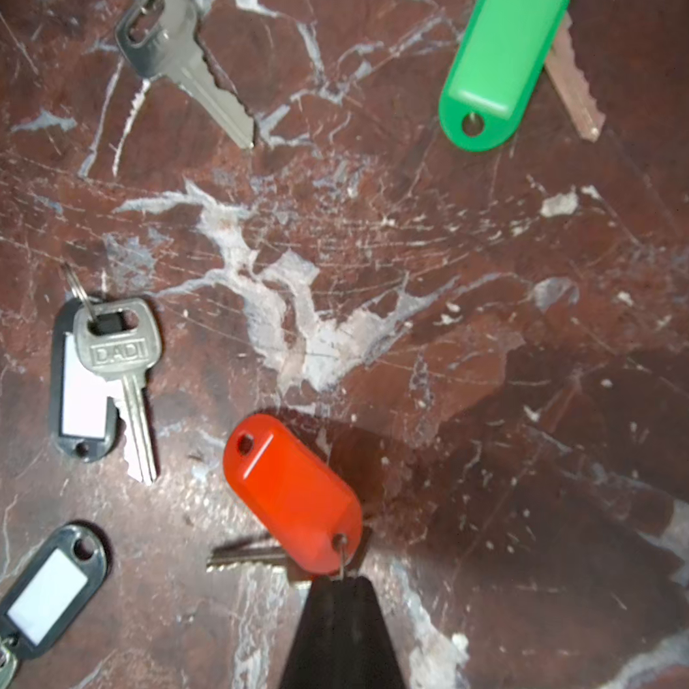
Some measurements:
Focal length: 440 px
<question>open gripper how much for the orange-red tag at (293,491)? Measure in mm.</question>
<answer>23 millimeters</answer>
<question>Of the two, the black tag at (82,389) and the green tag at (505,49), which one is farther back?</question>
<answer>the black tag</answer>
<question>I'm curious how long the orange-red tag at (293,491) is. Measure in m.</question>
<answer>0.044 meters</answer>
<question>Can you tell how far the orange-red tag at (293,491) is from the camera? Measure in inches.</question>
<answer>4.6 inches</answer>
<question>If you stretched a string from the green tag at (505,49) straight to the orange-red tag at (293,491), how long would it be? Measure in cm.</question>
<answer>12.2 centimeters</answer>
